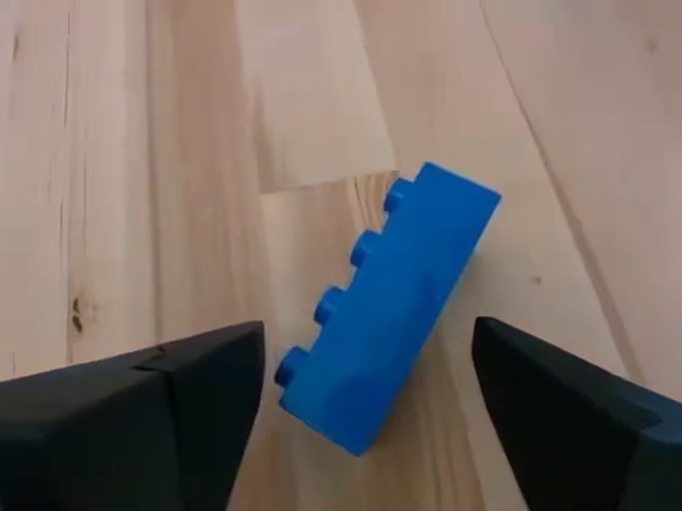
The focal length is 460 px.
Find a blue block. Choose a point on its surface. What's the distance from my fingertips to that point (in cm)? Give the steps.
Where the fingertips would meet: pixel (370, 340), depth ≈ 11.0 cm
Blue block: pixel (340, 378), depth ≈ 10.1 cm
Ahead = object depth - fingertip depth = 10.1 - 11.0 = -0.9 cm
Right of the fingertips ≈ -0.7 cm
Down from the fingertips ≈ 0.7 cm
Straight-line distance = sqrt(ahead^2 + right^2 + down^2) = sqrt((-0.9)^2 + (-0.7)^2 + 0.7^2) = 1.3 cm
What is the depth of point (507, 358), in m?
0.09
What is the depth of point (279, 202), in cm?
13.9
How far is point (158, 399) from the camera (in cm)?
6.1
